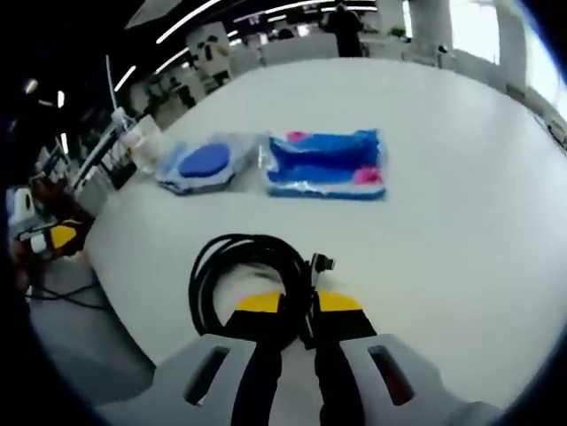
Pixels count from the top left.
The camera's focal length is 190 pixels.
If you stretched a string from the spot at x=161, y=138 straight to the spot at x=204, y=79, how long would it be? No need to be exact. 401 centimeters
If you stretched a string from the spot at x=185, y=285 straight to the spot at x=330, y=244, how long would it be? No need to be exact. 15 centimeters
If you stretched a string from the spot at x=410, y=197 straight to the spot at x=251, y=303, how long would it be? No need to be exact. 17 centimeters
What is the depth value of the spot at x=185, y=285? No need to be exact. 16 centimeters
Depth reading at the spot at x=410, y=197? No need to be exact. 16 centimeters
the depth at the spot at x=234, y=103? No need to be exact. 47 centimeters
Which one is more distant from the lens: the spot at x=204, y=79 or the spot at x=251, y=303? The spot at x=204, y=79
